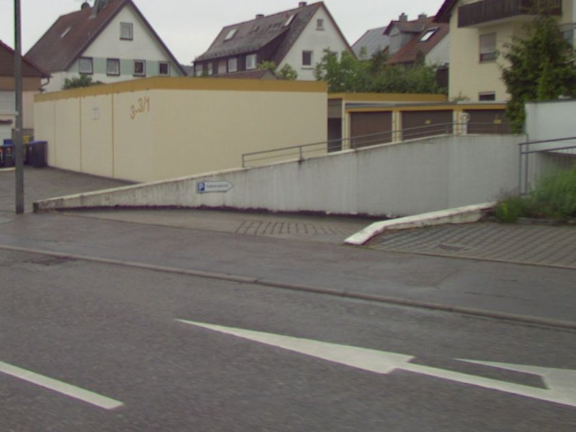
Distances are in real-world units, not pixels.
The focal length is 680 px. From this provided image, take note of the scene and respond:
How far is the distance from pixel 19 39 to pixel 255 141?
8.95 metres

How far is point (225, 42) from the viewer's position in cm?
5783

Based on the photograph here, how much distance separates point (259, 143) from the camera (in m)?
20.2

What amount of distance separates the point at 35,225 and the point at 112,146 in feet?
30.8

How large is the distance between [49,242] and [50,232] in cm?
108

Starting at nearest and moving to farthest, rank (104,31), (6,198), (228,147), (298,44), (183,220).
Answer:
(183,220) → (6,198) → (228,147) → (104,31) → (298,44)

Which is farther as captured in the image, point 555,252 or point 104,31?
point 104,31

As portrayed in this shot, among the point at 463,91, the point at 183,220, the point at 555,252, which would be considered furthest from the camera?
the point at 463,91

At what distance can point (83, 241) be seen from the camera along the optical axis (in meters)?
10.1

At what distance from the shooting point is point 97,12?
4472 cm

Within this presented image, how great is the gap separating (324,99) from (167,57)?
27.9 meters

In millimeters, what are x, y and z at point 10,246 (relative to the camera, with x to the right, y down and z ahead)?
(-4198, 501, 9896)

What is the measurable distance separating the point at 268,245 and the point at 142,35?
38929 millimetres

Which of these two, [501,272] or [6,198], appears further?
[6,198]

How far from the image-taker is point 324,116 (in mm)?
21568

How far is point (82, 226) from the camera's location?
37.3ft

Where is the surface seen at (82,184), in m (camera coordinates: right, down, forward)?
(-6.22, -0.89, 20.07)

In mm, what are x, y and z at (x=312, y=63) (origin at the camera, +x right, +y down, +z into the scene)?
(1732, -10681, 49831)

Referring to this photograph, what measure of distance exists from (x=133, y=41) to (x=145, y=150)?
28.4m

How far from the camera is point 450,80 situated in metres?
37.2

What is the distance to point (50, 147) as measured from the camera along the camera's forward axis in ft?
85.1

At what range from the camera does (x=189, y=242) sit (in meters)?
9.83

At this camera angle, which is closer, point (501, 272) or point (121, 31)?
point (501, 272)
